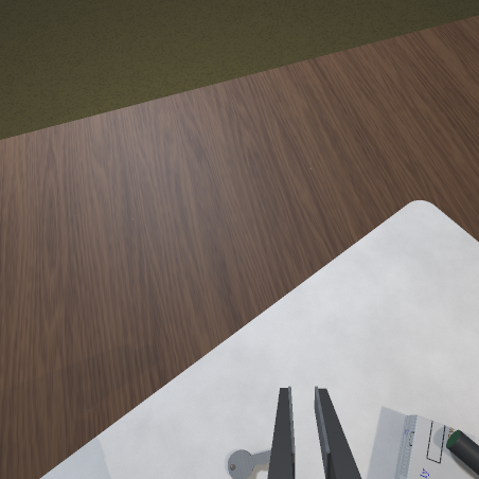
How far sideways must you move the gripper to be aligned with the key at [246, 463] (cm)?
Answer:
Roughly 3.3 cm to the left for the key at [246, 463].
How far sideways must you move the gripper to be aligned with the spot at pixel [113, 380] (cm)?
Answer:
Roughly 14.7 cm to the left for the spot at pixel [113, 380].
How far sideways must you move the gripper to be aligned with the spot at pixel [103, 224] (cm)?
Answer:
Roughly 19.1 cm to the left for the spot at pixel [103, 224].
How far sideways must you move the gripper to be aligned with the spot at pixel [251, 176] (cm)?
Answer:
Roughly 3.9 cm to the left for the spot at pixel [251, 176].
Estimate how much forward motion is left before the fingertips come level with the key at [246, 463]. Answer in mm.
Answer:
Around 84 mm to go.
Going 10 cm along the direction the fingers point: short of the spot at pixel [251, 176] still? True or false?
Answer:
true
